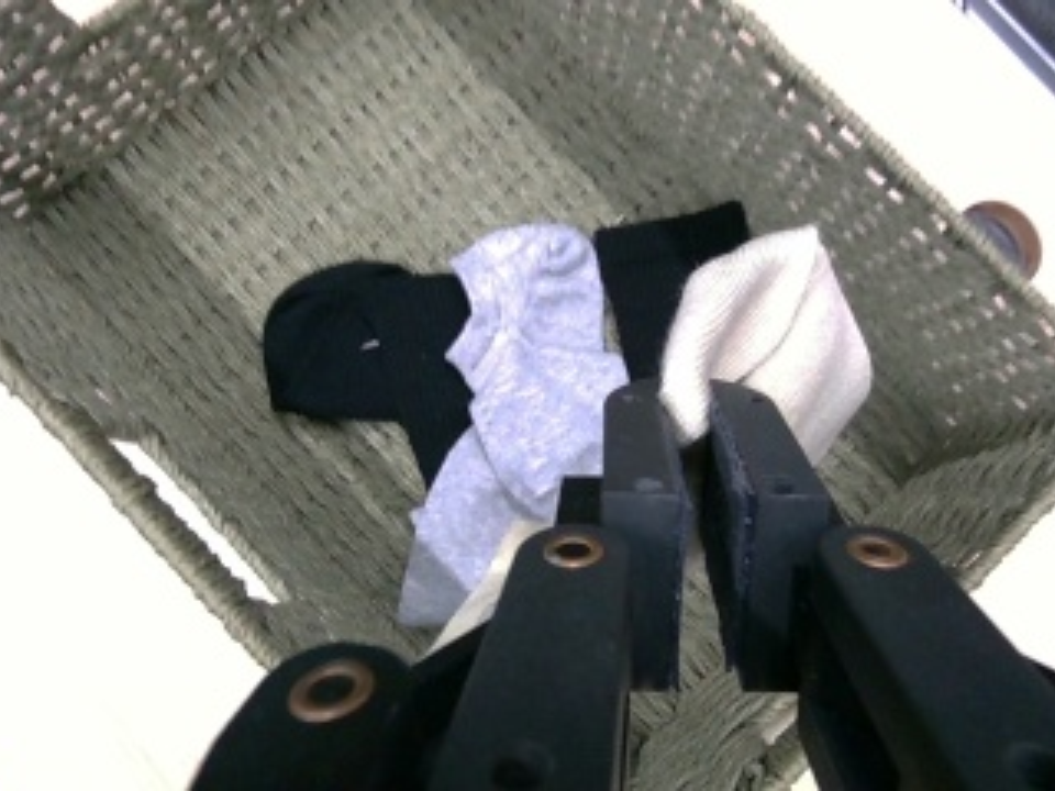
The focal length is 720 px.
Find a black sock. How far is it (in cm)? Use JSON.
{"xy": [364, 321], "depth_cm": 32.6}
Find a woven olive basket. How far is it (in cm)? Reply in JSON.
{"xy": [189, 149], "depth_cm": 34.4}
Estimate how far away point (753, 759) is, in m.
0.233
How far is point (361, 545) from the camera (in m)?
0.324
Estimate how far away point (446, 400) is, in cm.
32.1
